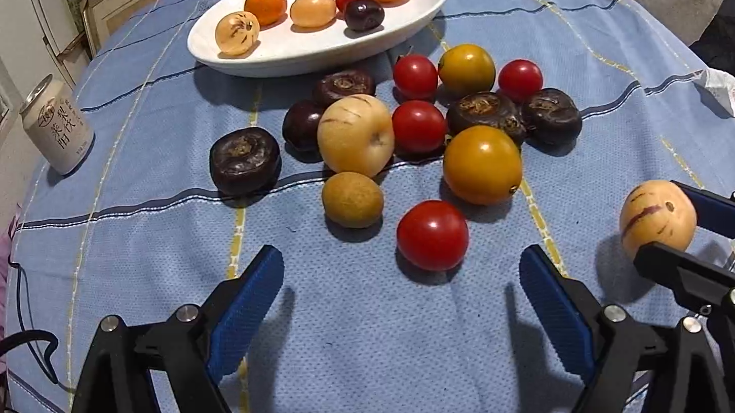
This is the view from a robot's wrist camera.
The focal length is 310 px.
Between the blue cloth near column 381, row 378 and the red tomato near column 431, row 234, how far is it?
Approx. 65 mm.
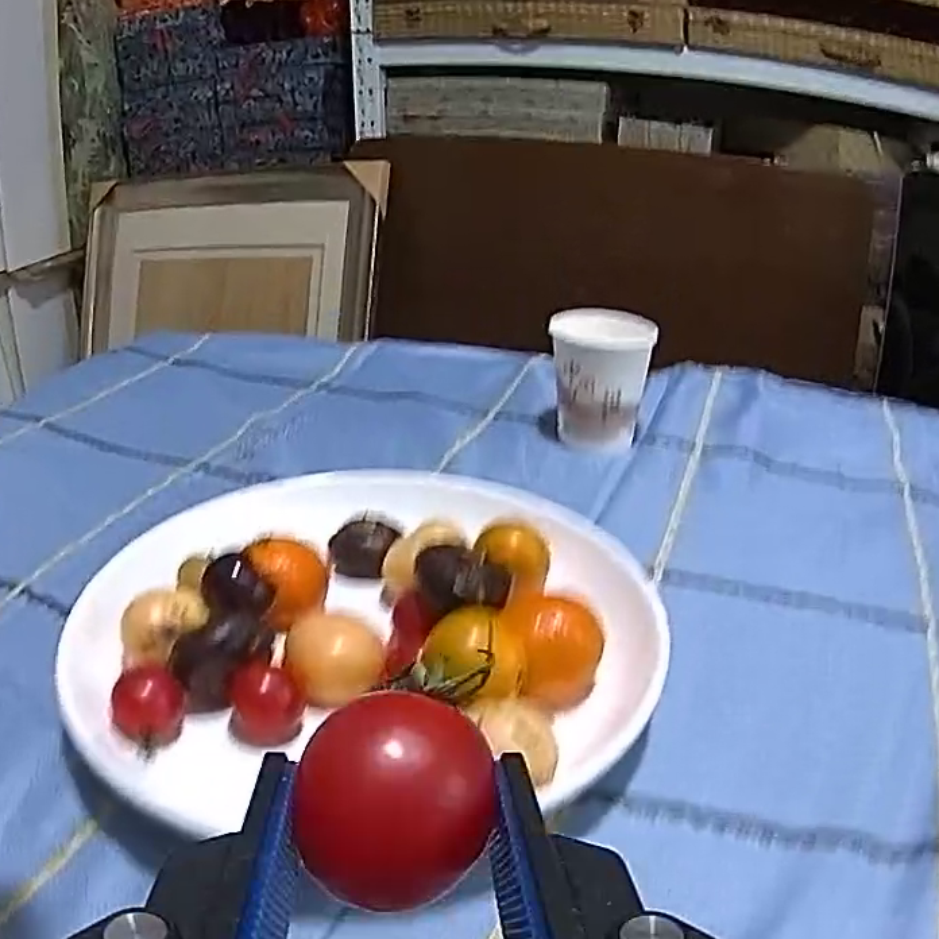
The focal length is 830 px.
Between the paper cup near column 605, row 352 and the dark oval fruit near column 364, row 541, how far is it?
Approx. 218 mm.
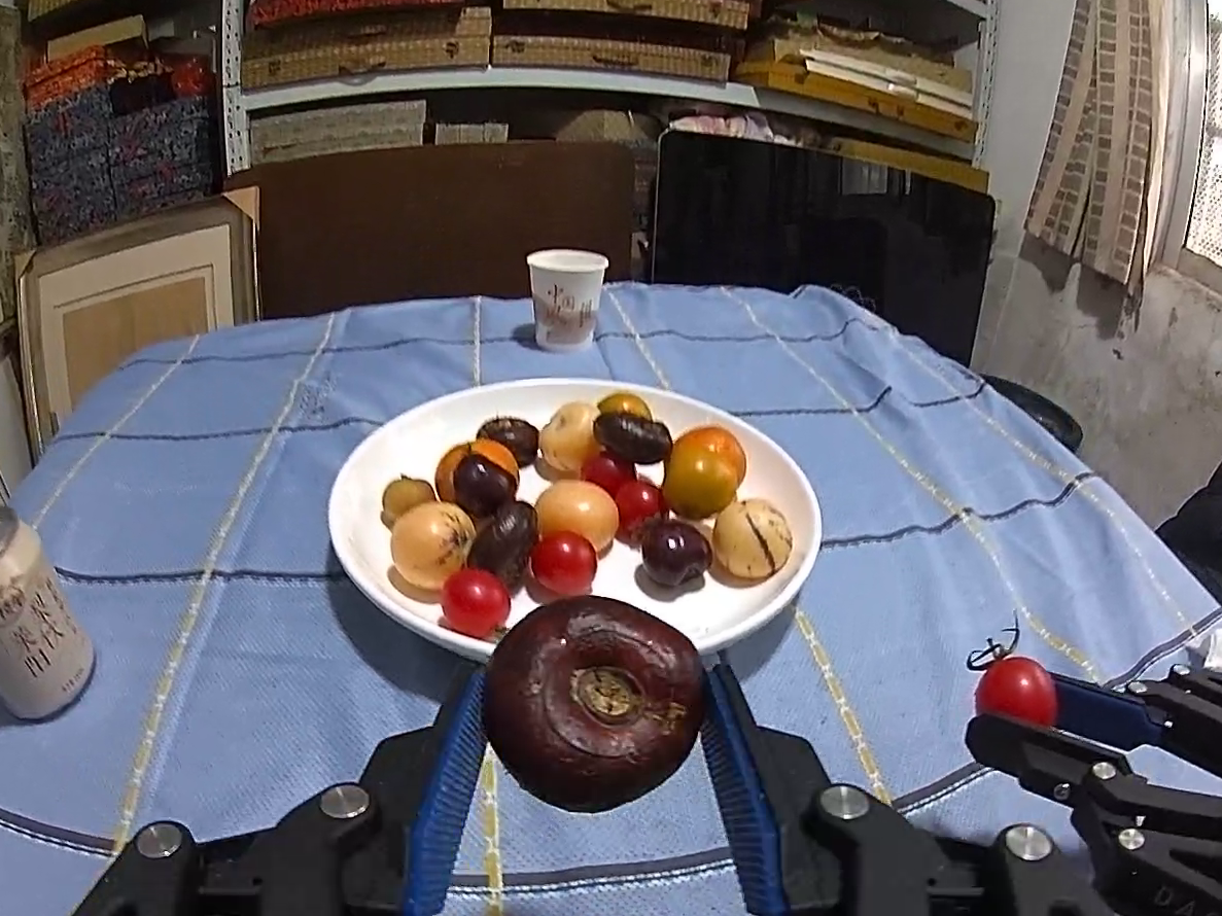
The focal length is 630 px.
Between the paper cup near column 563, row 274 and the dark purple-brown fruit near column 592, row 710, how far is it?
Approx. 478 mm.
